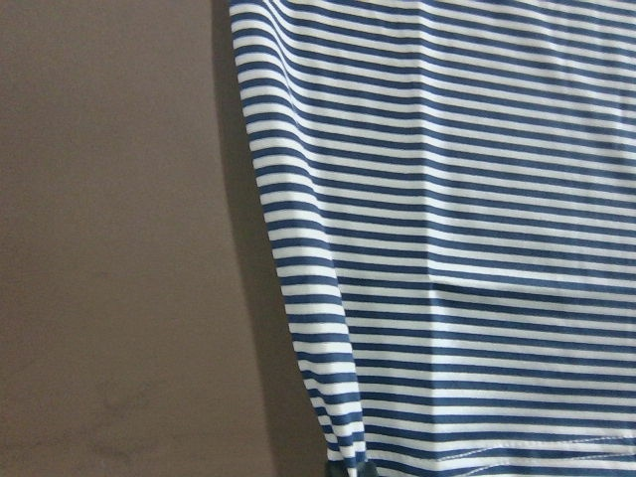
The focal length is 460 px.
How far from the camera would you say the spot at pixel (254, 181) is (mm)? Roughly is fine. 182 millimeters
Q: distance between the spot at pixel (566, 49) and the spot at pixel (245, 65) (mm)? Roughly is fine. 147 millimeters
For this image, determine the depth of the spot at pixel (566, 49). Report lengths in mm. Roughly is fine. 211 millimeters
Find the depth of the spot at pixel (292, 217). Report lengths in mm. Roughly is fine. 165 millimeters
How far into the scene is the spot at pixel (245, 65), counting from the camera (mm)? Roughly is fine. 175 millimeters
